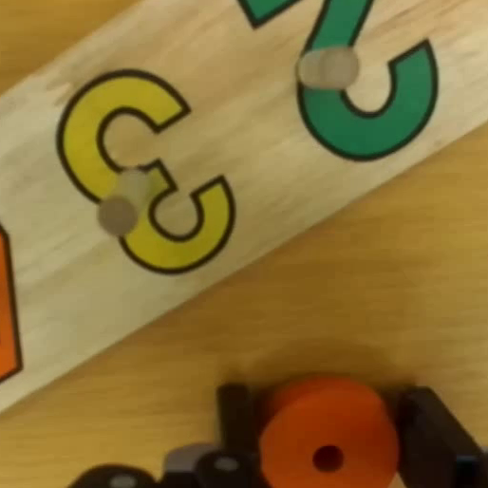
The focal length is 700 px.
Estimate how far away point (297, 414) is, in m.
0.156
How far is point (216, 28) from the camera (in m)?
0.128
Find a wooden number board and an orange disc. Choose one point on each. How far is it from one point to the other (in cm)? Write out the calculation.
Wooden number board: pixel (171, 98), depth ≈ 13.2 cm
Orange disc: pixel (331, 444), depth ≈ 15.9 cm
Difference across the image ≈ 7.9 cm
Depth difference = 15.9 − 13.2 = 2.7 cm
Distance = √(difference across the image² + depth difference²) = √(7.9² + 2.7²) = 8.3 cm
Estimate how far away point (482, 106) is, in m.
0.135
